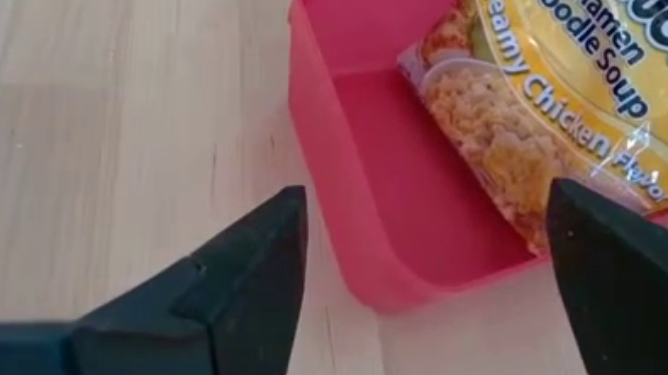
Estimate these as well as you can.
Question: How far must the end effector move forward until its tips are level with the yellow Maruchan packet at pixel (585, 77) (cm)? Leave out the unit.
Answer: 9.7

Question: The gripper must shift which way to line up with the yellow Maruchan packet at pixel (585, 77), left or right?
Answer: right

